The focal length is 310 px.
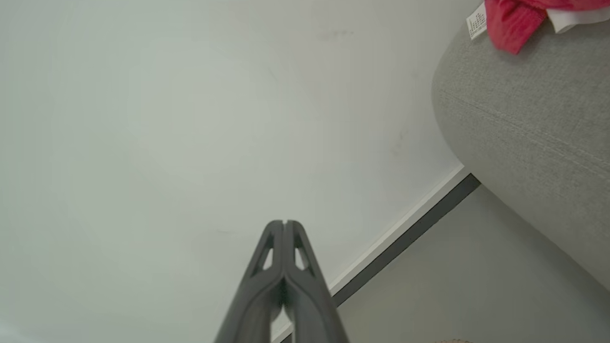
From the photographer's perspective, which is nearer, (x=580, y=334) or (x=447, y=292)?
(x=580, y=334)

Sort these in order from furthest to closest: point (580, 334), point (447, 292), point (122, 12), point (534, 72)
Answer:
point (447, 292) → point (122, 12) → point (580, 334) → point (534, 72)

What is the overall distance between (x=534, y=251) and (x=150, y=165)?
0.697 m

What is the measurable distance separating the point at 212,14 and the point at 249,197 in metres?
0.321

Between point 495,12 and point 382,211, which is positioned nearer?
point 495,12

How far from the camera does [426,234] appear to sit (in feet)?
2.318

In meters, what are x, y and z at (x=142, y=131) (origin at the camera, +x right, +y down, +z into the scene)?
(-0.292, -0.072, 0.537)

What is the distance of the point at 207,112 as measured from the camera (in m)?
0.536

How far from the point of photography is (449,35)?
0.532 m

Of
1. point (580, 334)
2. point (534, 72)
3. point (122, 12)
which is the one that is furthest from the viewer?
point (122, 12)

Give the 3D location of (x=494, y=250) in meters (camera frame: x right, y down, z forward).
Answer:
(0.351, 0.147, 0.561)

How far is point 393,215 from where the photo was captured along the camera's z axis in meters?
0.676

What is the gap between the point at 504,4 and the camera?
268mm

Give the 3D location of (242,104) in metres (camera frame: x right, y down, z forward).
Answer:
(-0.110, -0.116, 0.538)

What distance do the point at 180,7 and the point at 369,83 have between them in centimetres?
32.0

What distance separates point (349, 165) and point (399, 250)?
0.256 m

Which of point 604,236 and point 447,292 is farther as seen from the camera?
point 447,292

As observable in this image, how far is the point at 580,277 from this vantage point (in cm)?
43.5

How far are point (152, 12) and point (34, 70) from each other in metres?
0.222

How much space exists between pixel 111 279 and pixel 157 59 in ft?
1.694

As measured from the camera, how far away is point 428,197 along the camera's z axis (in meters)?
0.661

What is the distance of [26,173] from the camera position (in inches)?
21.31

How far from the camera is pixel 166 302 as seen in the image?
711mm
